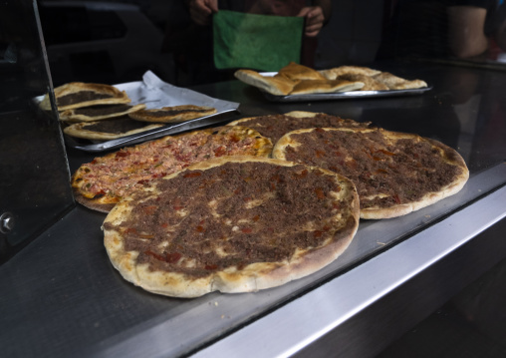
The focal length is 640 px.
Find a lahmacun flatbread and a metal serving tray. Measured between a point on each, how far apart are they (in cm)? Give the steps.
Lahmacun flatbread: pixel (232, 226), depth ~ 69.3 cm
Metal serving tray: pixel (152, 101), depth ~ 105.6 cm
Gap in the image plane ~ 23.0 cm
Depth gap = 105.6 - 69.3 = 36.3 cm
Total distance = sqrt(gap in the image plane**2 + depth gap**2) = sqrt(23.0**2 + 36.3**2) = 43.0 cm
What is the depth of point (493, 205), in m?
0.748
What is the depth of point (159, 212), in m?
0.708
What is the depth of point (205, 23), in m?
1.341
